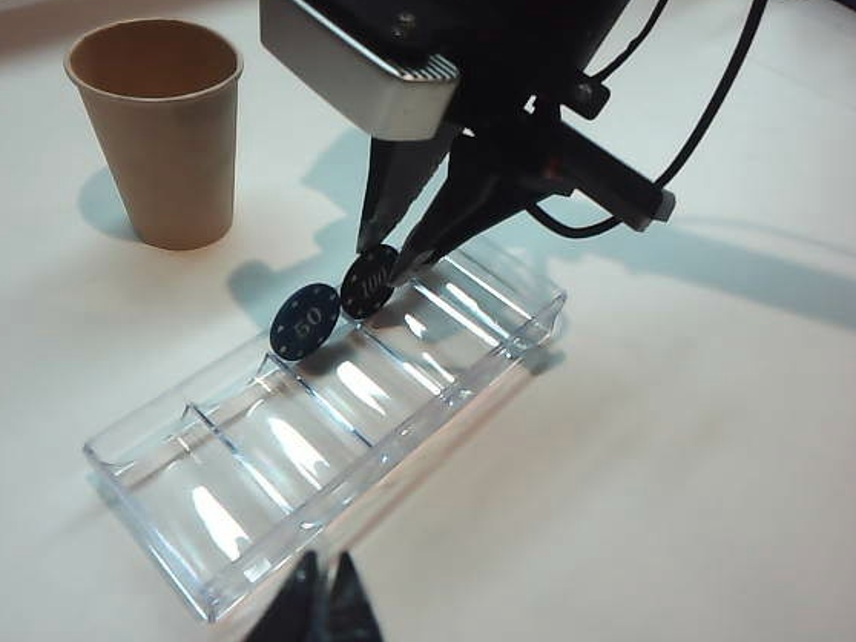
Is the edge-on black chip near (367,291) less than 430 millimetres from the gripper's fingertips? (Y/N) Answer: Y
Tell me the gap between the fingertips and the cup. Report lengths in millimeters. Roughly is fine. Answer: 314 millimetres
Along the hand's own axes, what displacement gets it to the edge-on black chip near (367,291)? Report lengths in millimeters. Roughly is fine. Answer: 4 millimetres left, then 71 millimetres down, then 217 millimetres forward
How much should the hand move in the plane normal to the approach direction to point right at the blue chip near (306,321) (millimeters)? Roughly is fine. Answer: 30 millimetres left, then 74 millimetres down
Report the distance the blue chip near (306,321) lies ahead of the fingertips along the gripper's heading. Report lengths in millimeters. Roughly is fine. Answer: 193 millimetres
